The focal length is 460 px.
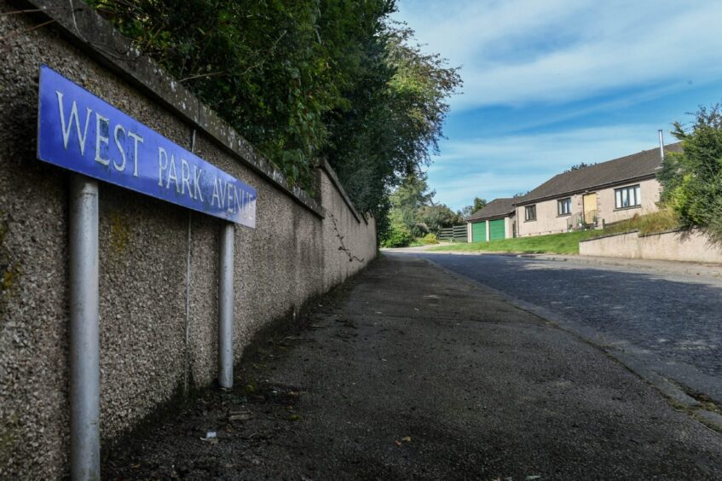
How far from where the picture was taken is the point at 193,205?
2.50 metres

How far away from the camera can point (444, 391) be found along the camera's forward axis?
11.2 ft

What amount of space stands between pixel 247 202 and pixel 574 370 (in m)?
3.09

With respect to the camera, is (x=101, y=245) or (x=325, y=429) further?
(x=325, y=429)

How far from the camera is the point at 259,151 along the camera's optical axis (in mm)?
4449

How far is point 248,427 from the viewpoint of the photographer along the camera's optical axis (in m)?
2.58

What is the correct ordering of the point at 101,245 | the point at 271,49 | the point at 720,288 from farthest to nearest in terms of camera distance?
the point at 720,288, the point at 271,49, the point at 101,245

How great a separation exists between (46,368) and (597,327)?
613 cm

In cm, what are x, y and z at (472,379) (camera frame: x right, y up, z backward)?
(90, -111, -372)

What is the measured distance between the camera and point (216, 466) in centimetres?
212

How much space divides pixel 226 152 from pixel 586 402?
311cm

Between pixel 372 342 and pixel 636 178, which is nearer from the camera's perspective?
pixel 372 342

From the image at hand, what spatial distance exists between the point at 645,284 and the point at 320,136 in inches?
345

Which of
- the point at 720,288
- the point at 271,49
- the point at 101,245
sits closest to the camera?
the point at 101,245

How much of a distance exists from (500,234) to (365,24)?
4584cm

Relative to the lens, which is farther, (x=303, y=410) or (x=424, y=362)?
(x=424, y=362)

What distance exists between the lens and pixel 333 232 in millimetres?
8453

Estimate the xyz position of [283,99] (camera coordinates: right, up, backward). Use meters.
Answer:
(-0.68, 1.23, -4.05)

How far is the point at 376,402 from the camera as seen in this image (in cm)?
314

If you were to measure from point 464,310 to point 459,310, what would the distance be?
139 mm

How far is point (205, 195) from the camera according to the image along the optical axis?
2678mm

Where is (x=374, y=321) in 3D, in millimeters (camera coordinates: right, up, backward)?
(172, -1016, -5844)

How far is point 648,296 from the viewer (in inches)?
341
